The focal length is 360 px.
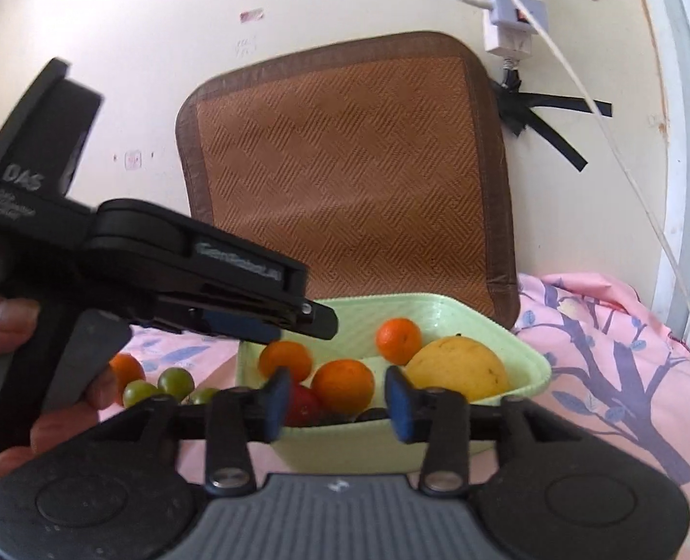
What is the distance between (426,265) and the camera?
40.6cm

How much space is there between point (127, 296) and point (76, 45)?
25.01 inches

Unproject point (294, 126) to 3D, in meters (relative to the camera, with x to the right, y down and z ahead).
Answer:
(-0.057, -0.177, 0.388)

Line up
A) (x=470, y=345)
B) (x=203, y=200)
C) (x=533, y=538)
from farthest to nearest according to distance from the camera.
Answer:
1. (x=203, y=200)
2. (x=470, y=345)
3. (x=533, y=538)

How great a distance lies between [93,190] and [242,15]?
35.4cm

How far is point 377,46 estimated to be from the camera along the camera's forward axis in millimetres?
348

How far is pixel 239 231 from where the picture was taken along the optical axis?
0.43 metres

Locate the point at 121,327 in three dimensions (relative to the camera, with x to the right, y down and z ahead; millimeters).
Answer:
(-89, 19, 124)

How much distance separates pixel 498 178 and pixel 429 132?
0.09 metres

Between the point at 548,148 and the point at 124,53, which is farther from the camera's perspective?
the point at 124,53

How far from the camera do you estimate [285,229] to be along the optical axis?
42.1 cm

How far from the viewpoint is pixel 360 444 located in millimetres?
147

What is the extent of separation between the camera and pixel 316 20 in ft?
1.18

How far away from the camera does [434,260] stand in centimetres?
40.2

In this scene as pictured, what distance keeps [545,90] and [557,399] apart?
0.35m

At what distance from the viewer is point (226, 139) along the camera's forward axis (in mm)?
405

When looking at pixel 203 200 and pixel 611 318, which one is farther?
pixel 203 200

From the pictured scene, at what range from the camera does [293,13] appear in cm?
35.9

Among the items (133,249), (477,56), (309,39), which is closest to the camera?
(133,249)

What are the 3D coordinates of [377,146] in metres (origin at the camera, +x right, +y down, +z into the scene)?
(0.036, -0.148, 0.381)

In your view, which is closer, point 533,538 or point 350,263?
point 533,538

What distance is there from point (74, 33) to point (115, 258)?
2.188ft

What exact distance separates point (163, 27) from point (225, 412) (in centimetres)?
55.1
